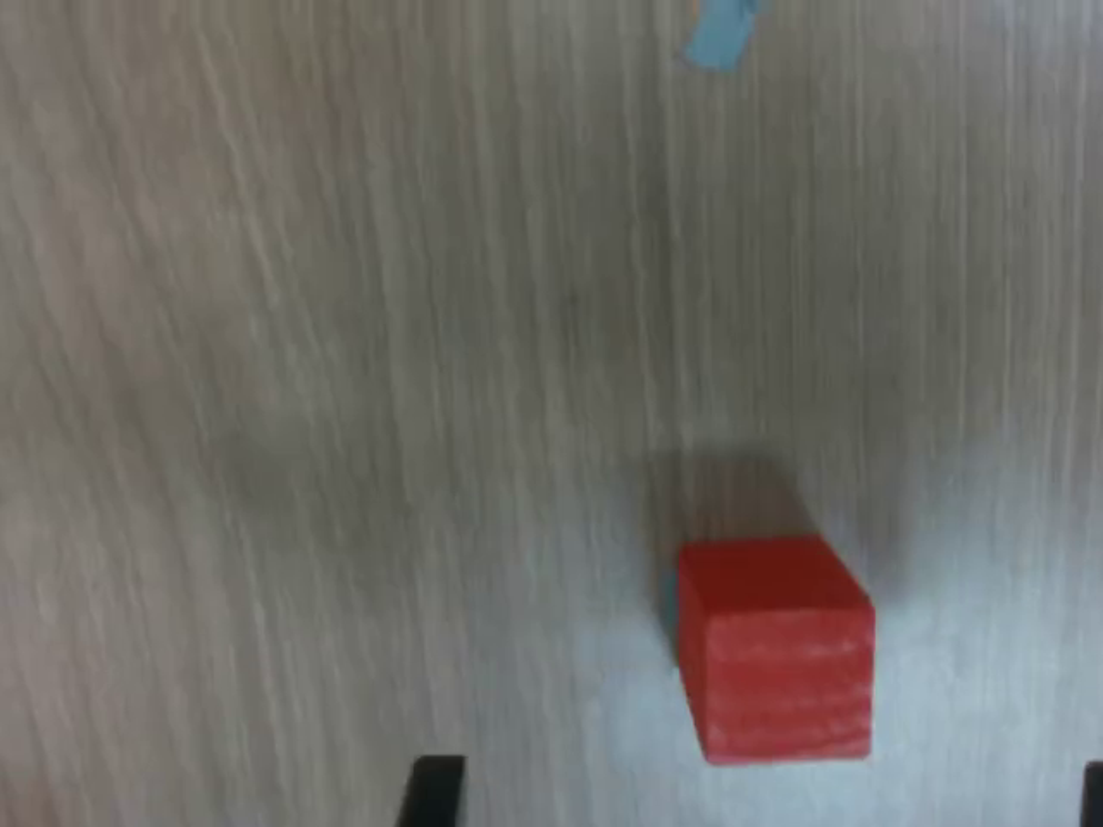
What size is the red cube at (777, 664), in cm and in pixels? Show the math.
Actual span ≈ 3.4 cm
Endpoints: (771, 540), (782, 760)
Apparent span = √((782 - 771)² + (760 - 540)²) = 220 px
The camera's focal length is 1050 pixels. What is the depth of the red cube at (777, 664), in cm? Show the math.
Depth = focal length · actual span / apparent span = 1050 · 3.4 / 220 = 16.2 cm
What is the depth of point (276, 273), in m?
0.161
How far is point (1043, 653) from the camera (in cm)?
18.4
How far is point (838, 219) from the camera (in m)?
0.162
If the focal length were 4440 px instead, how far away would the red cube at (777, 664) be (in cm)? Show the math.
Depth = focal length · actual span / apparent span = 4440 · 3.4 / 220 = 68.6 cm
